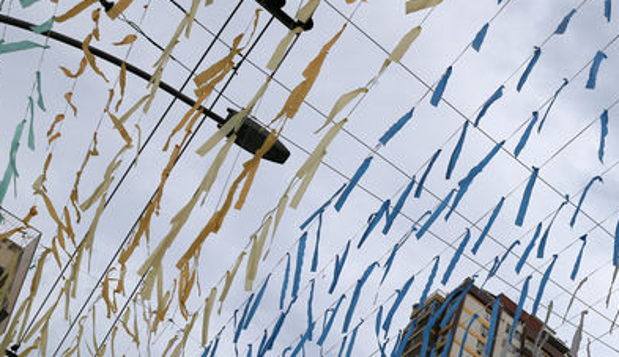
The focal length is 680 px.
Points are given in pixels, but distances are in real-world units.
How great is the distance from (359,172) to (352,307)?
1884mm

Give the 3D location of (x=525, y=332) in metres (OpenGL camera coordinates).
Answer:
(17.23, -12.33, -51.57)

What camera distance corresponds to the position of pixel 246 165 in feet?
16.3

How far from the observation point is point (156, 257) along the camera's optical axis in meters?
4.94

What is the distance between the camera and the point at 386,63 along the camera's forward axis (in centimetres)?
464

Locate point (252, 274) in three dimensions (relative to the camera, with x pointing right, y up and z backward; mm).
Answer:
(-432, -780, -5574)

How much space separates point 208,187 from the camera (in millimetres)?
4677

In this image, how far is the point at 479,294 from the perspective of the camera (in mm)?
49967

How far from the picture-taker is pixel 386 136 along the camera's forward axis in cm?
619

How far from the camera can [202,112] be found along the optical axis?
7.03 meters

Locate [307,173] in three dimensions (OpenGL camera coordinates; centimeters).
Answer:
(1, 2, -466)

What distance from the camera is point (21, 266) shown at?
24.3m

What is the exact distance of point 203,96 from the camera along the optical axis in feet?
15.4

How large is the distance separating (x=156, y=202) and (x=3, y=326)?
22238 mm
